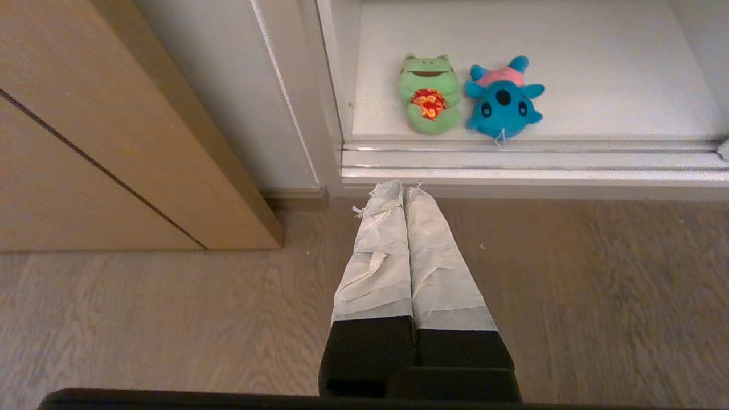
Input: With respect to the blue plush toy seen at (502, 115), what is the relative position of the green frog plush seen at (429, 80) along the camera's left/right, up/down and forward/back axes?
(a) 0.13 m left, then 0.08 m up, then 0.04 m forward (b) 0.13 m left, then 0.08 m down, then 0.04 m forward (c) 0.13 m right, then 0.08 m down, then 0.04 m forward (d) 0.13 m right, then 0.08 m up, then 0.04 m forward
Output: (a)
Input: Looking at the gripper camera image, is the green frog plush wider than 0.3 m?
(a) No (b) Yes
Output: (a)
